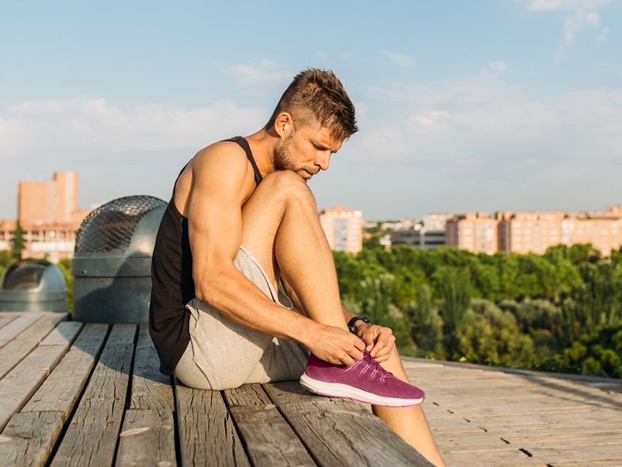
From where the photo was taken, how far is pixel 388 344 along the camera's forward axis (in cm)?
226

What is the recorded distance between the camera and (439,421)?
153 inches

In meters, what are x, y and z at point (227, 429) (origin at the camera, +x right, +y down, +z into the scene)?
(-0.23, 0.53, 2.00)

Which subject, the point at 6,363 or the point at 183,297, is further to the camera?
the point at 6,363

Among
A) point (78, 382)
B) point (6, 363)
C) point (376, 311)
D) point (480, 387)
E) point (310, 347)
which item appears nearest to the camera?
point (310, 347)

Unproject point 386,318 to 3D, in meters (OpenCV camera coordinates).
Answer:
(3.84, 4.32, 37.29)

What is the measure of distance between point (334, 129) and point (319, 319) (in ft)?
2.17

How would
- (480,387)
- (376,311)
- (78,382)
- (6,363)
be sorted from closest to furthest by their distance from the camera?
(78,382), (6,363), (480,387), (376,311)

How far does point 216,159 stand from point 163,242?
0.38 m

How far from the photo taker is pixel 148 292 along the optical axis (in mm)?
5221

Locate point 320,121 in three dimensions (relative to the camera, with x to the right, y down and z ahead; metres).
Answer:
(0.03, -0.38, 2.51)

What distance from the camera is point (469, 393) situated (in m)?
4.67

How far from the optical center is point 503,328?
34384mm

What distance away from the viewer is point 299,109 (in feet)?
8.24

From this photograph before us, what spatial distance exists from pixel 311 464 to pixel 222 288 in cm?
75

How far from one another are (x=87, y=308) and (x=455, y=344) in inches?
1242

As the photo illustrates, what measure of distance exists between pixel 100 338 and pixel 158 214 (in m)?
1.52

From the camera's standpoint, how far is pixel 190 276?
8.43ft

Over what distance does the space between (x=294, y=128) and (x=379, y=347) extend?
0.81 meters

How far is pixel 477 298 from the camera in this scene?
54899 millimetres

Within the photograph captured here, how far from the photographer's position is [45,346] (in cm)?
396

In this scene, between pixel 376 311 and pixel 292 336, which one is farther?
pixel 376 311
